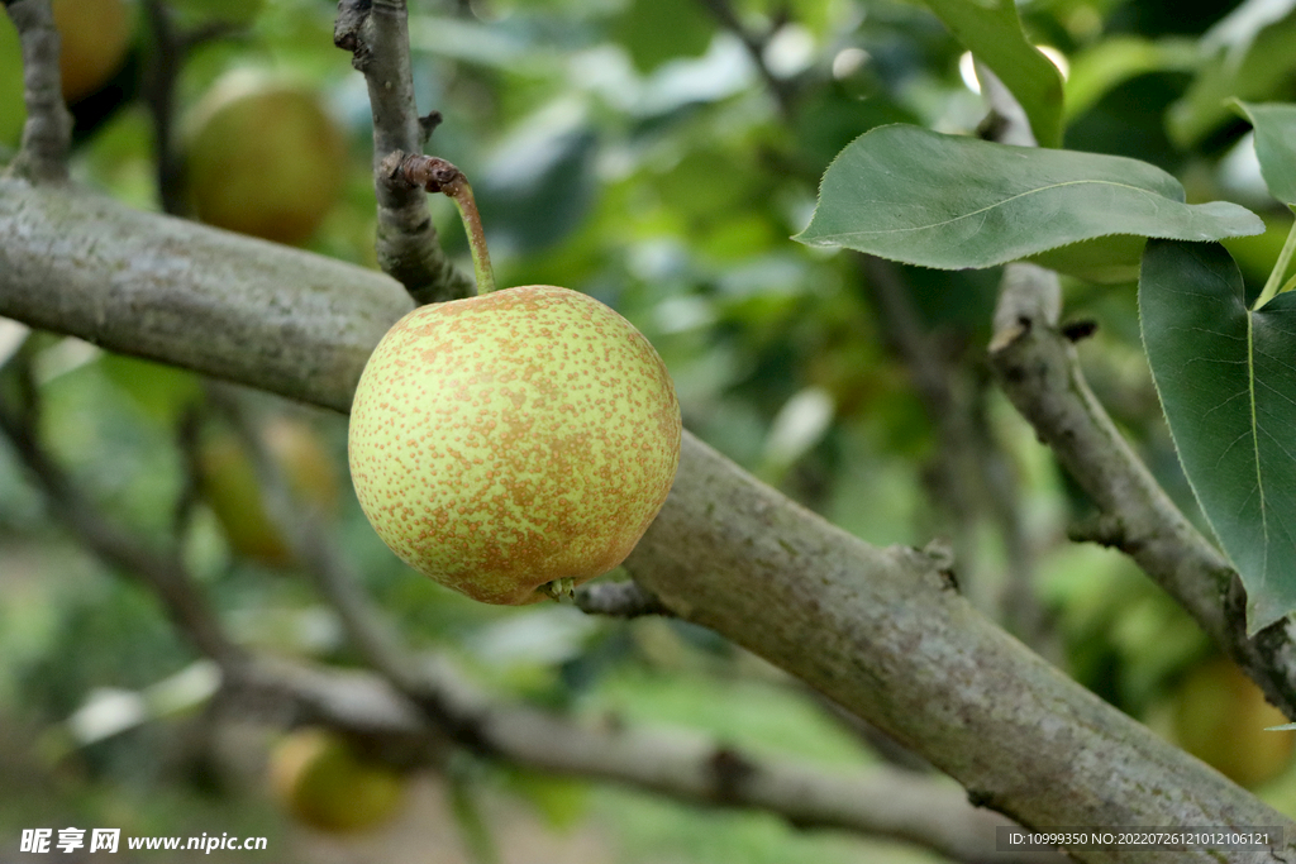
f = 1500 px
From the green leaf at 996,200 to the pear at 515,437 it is 12.8 centimeters.
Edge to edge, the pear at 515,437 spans 7.5 centimeters.
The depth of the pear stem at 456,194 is 35.5 centimeters.
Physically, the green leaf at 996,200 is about 10.4 centimeters in length.
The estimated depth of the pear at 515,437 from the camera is 33.8 centimeters.
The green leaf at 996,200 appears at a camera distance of 35.6 centimeters.
